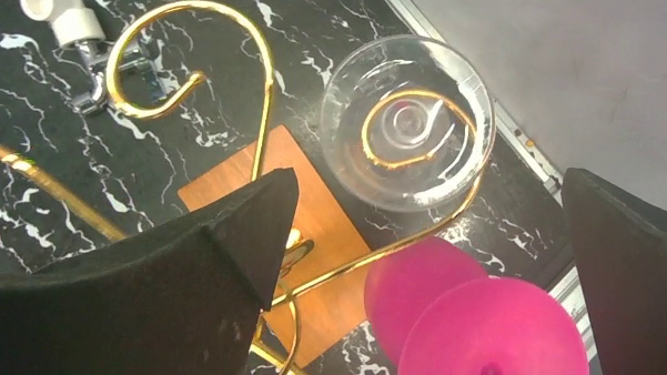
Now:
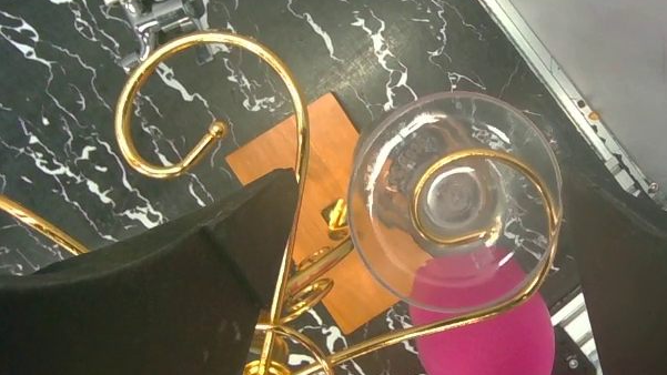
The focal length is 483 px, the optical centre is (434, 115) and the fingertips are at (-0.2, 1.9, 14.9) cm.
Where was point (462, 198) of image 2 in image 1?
[410, 122]
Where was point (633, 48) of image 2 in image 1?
[552, 61]
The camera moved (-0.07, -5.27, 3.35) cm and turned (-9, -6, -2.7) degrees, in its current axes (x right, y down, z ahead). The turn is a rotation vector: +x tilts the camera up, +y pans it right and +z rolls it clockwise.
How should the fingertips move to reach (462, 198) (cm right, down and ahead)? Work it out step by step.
Match in image 1: (410, 122)
Lens distortion: small
Corrected for the turn = (410, 122) rotated by (9, 6, 2.7) degrees = (462, 46)
Disparity in y = 46 - 198 = -152 px
Pixels from centre = 46 - 115 = -69 px
Depth = (focal length × move down - pixels from centre × move ahead) / disparity = (483 × (-5.27) - (-69) × 3.35) / (-152) = (-2545.41 - (-231.15)) / (-152) = -2314.26 / (-152) = 15.2 cm
Right of the camera = (x - centre x) × depth / focal length = (462 - 434) × 15.2 / 483 = 0.9 cm
Down from the camera = (y - centre y) × depth / focal length = (198 - 115) × 15.2 / 483 = 2.6 cm
From the fingertips = (right, down, depth) - fingertips = (0.9, 2.6, 15.2) - (-0.2, 1.9, 14.9) = (1.1, 0.7, 0.3) cm
Would closing now pinch that exact spot? yes
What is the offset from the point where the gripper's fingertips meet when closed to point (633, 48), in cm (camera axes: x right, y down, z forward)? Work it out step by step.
Match in image 1: (552, 61)
Lens distortion: small
Corrected for the turn = (552, 61) rotated by (9, 6, 2.7) degrees = (616, -14)
Disparity in y = -14 - 48 = -62 px
Pixels from centre = -14 - 115 = -129 px
Depth = (focal length × move down - pixels from centre × move ahead) / disparity = (483 × (-5.27) - (-129) × 3.35) / (-62) = (-2545.41 - (-432.15)) / (-62) = -2113.26 / (-62) = 34.1 cm
Right of the camera = (x - centre x) × depth / focal length = (633 - 434) × 34.1 / 483 = 14.0 cm
Down from the camera = (y - centre y) × depth / focal length = (48 - 115) × 34.1 / 483 = -4.7 cm
From the fingertips = (right, down, depth) - fingertips = (14.0, -4.7, 34.1) - (-0.2, 1.9, 14.9) = (14.2, -6.6, 19.2) cm
Would closing now pinch that exact spot? no
